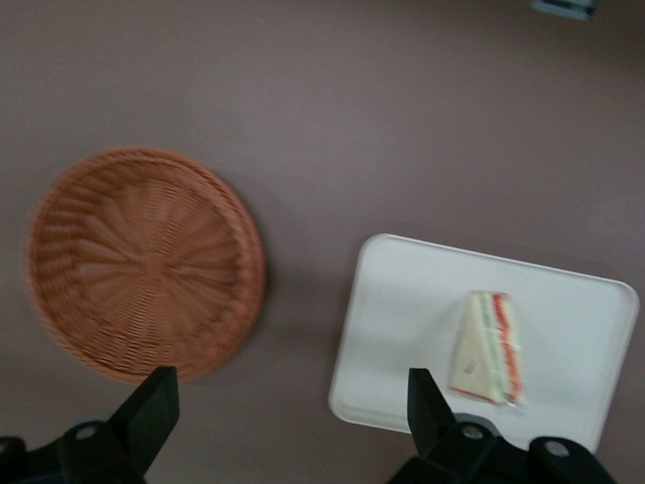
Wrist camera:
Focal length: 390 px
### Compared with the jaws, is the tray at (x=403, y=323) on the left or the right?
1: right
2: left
1

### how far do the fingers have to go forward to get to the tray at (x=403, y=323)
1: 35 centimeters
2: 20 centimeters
1

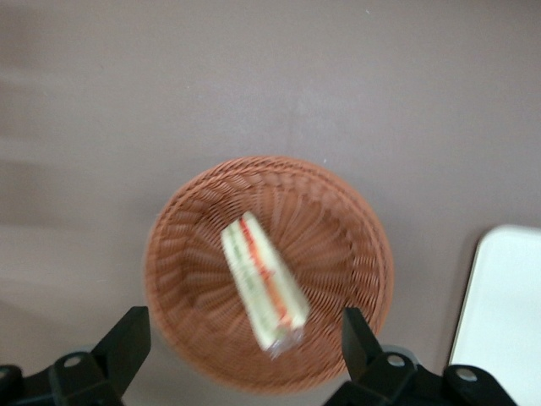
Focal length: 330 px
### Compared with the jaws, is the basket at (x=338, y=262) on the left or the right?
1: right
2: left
1

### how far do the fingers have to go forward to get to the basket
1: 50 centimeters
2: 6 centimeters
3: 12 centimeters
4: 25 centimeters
4

